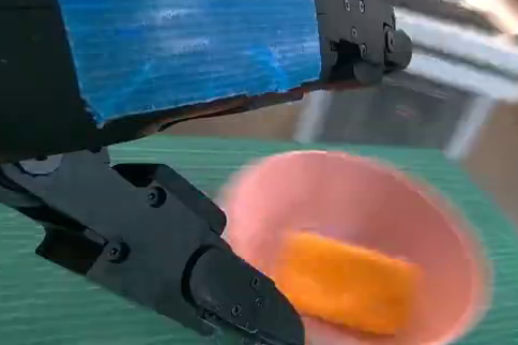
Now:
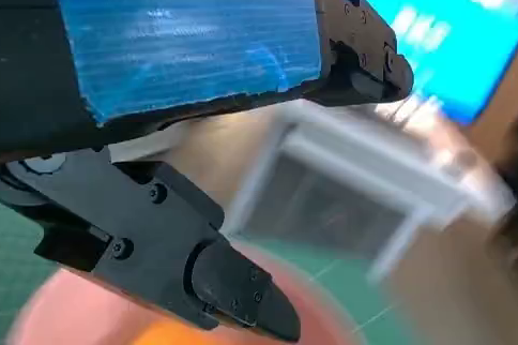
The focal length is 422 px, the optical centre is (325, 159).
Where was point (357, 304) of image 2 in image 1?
[445, 186]
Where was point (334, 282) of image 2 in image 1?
[421, 170]
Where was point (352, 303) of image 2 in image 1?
[440, 186]
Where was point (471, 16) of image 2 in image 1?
out of view
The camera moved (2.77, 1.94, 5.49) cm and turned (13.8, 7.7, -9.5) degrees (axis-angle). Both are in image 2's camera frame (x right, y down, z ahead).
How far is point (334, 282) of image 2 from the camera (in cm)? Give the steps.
In image 1: (421, 170)
Lens distortion: small
Without the rotation = (421, 170) rotated by (-13.8, -7.7, 9.5) degrees = (354, 284)
Disparity in x = 354 - 334 = 20 px
Pixels from centre = 354 - 325 = 29 px
Depth = (focal length × move right - pixels from centre × move ahead) / disparity = (422 × 2.77 - 29 × 5.49) / 20 = (1168.94 - 159.21) / 20 = 1009.73 / 20 = 50.5 cm
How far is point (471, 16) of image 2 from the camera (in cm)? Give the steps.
In image 1: out of view, so can't triangulate
Depth ≈ 114.7 cm
